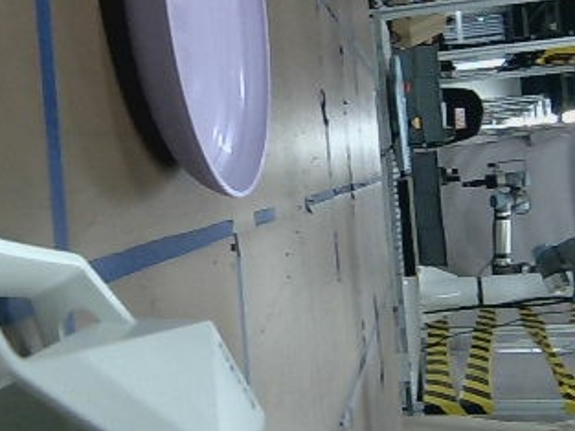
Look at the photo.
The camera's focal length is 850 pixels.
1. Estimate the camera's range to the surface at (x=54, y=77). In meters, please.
0.270m or so.
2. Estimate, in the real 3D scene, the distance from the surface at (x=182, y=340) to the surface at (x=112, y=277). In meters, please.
About 0.114m apart.
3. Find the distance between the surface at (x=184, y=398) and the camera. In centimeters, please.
Depth: 18.1cm.
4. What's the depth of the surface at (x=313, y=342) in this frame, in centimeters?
It's about 75.2cm away.
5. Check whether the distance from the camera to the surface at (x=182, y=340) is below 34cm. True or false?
true
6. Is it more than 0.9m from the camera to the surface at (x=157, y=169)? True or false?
false
